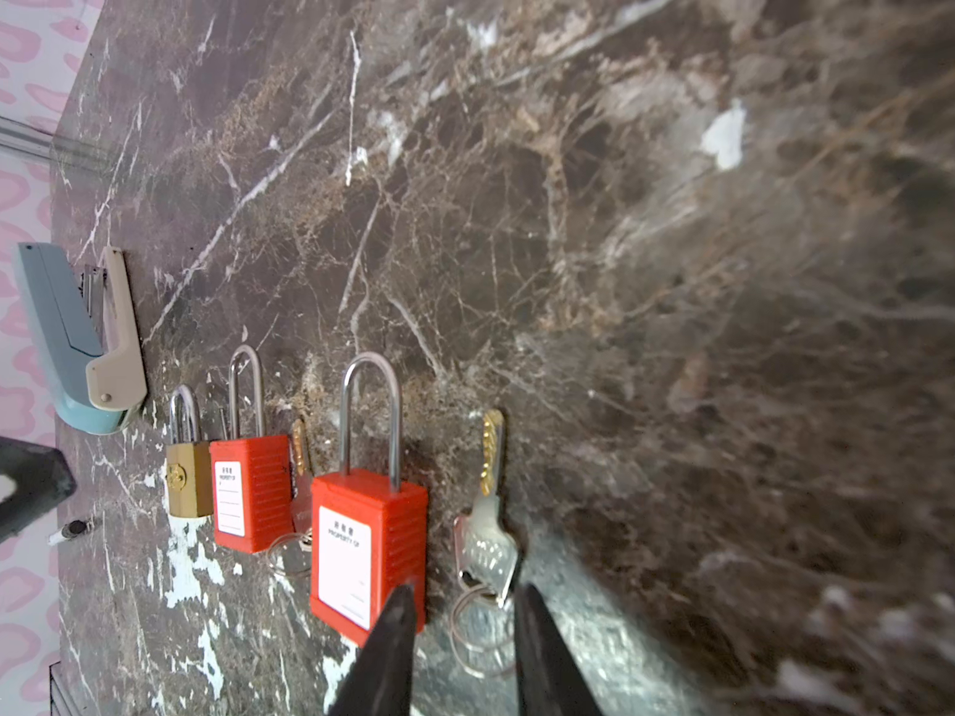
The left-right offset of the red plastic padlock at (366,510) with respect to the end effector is 2.7 centimetres to the left.
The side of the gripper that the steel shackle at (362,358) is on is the left.
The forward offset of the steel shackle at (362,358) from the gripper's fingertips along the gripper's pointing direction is 8.0 centimetres.
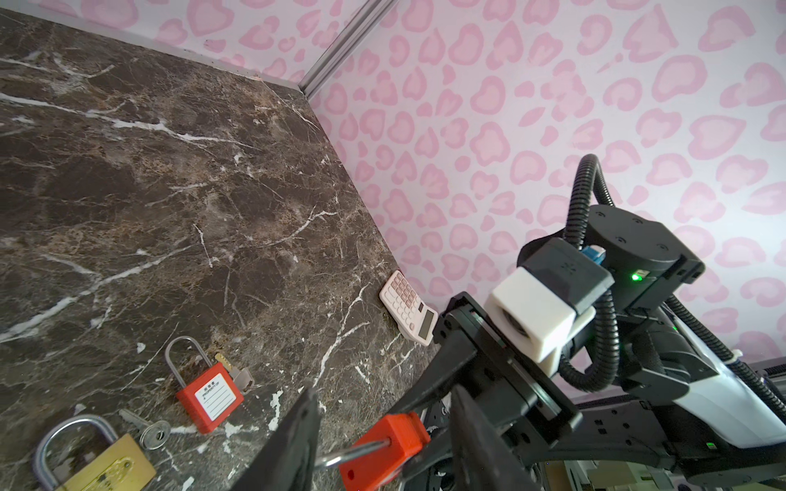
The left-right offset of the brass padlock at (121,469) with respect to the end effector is 19.2 centimetres to the left.
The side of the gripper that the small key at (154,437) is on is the left.
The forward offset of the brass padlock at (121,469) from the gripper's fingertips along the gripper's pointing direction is 5.3 centimetres.
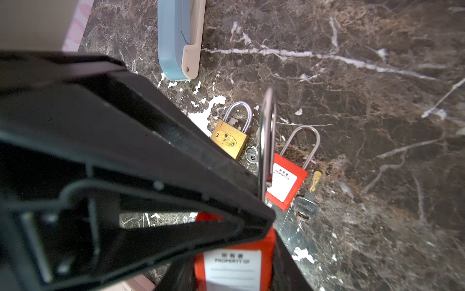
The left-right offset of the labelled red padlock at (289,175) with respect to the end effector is 6.3 centimetres to the right.
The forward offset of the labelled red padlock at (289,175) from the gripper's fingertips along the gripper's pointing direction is 7.8 centimetres.
